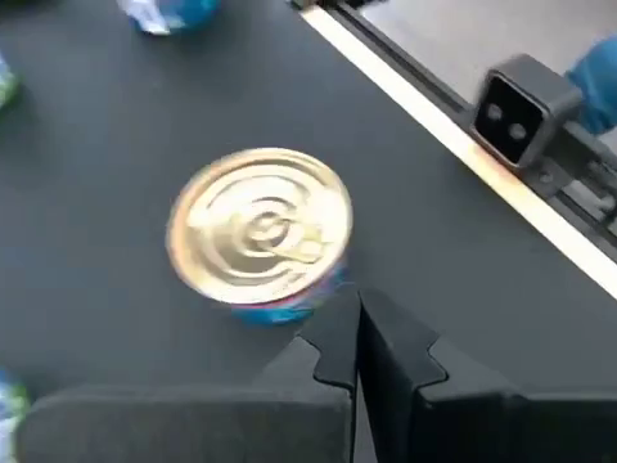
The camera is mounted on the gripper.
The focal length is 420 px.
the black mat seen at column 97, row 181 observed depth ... 287 mm
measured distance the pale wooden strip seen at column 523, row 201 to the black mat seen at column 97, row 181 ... 273 mm
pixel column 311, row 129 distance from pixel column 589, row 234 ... 178 mm
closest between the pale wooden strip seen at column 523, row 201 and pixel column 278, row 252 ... pixel column 278, row 252
